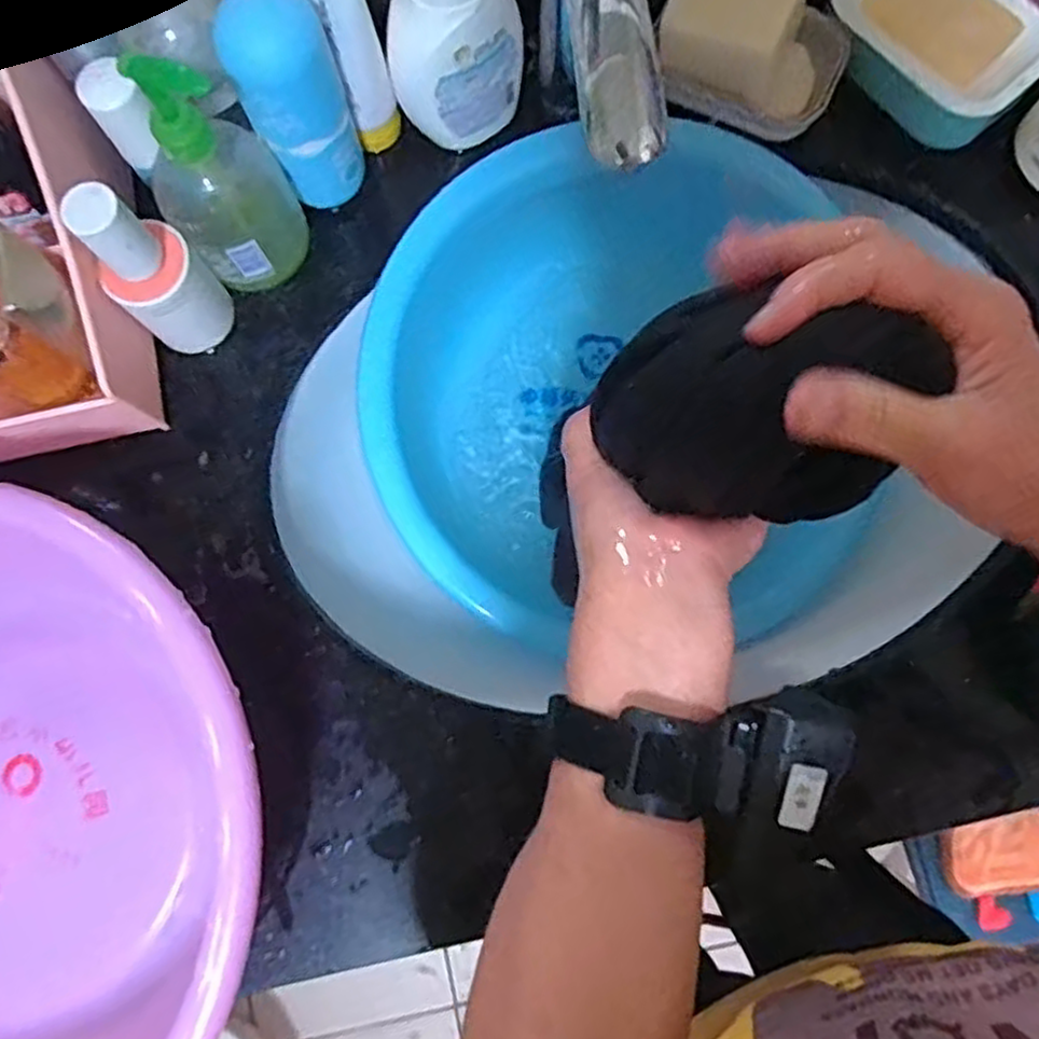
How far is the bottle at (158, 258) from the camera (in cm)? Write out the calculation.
Endpoints: (69, 189), (221, 343)
Physical size ≈ 12.0 cm
Size in pixels = √((221 - 69)² + (343 - 189)²) = 216 px
Focal length ≈ 770 px
Depth = focal length · physical size / size in pixels = 770 · 12.0 / 216 = 42.8 cm
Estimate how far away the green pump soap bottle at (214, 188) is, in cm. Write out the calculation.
Endpoints: (118, 58), (301, 266)
Physical size ≈ 15.3 cm
Size in pixels = √((301 - 118)² + (266 - 58)²) = 277 px
Depth = focal length · physical size / size in pixels = 770 · 15.3 / 277 = 42.5 cm
